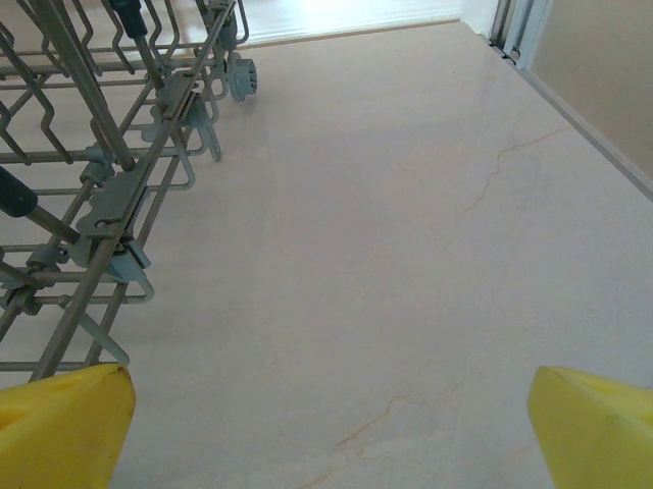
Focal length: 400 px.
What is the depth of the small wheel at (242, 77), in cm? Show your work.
Actual span ≈ 2.8 cm
Edge pixels: (242, 59), (242, 100)
Span in pixels = 100 - 59 = 41 px
Depth = focal length · actual span / span in pixels = 400 · 2.8 / 41 = 27.3 cm
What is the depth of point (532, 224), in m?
0.227
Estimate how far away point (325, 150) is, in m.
0.282
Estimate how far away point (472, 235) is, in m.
0.224
